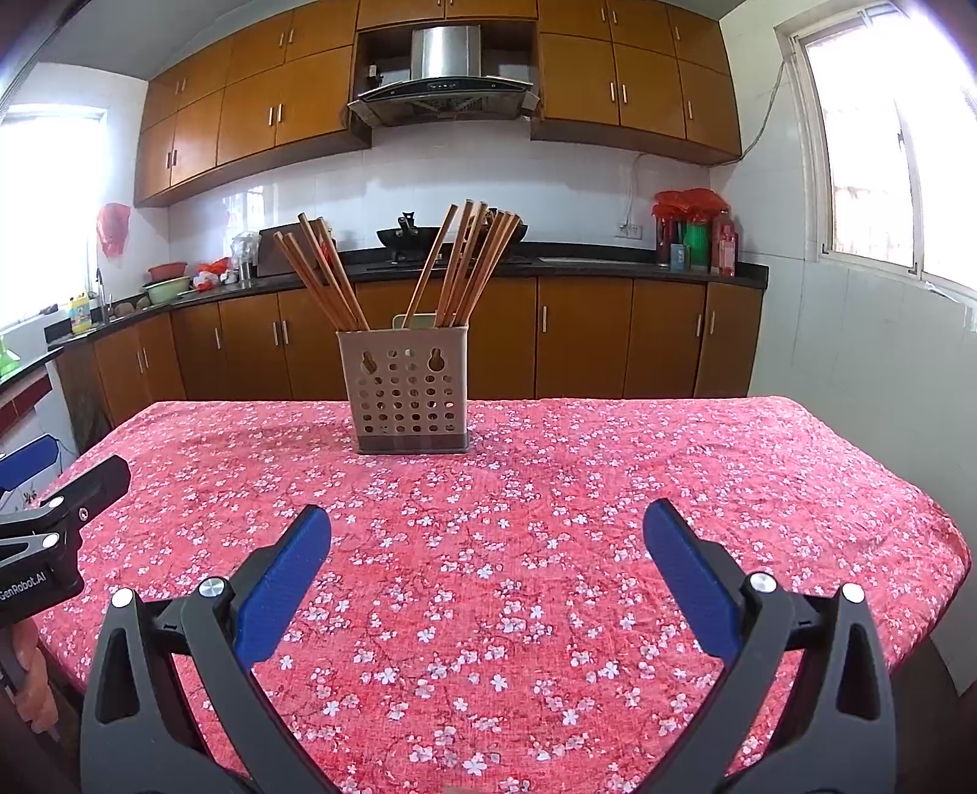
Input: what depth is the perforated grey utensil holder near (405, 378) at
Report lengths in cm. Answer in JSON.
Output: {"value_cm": 38.2}
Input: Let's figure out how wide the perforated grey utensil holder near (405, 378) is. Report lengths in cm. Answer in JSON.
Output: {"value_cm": 12.8}
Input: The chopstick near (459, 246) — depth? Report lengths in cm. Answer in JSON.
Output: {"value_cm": 30.4}
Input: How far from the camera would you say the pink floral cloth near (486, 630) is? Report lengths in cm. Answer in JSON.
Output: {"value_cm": 20.9}
